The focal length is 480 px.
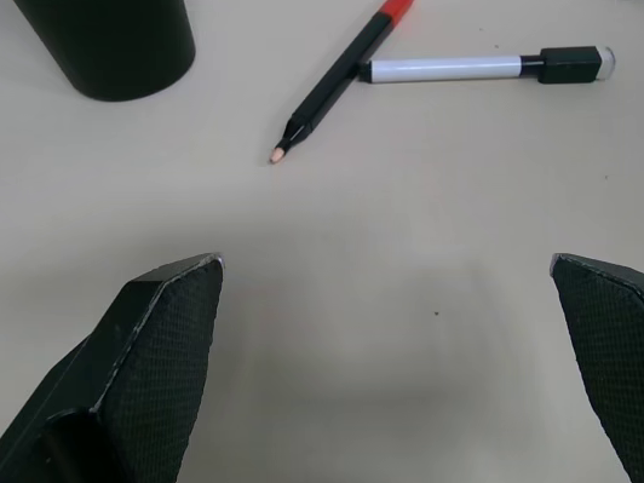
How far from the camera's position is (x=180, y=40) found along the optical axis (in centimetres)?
21.3

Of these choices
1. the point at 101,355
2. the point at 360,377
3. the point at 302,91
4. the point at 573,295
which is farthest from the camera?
the point at 302,91

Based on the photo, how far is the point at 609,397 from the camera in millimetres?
78

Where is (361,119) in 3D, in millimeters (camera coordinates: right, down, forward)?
(16, -51, 195)

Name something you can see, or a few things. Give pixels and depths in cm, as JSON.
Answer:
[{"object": "markers", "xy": [440, 62], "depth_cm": 20.2}]

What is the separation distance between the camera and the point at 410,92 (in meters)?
0.20

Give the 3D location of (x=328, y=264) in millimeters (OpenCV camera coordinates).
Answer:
(2, 7, 154)

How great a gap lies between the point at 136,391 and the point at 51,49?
18.9 cm

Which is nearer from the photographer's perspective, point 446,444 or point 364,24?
point 446,444

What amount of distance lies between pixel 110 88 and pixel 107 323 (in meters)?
0.17

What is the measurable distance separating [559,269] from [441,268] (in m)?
0.05

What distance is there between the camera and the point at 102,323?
0.07 m

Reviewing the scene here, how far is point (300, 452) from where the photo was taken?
116 mm

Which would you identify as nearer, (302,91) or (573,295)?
(573,295)

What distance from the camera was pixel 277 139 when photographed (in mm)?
192

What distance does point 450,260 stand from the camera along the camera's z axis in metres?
0.15

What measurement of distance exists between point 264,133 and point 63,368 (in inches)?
5.69

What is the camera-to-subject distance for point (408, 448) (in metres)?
0.12
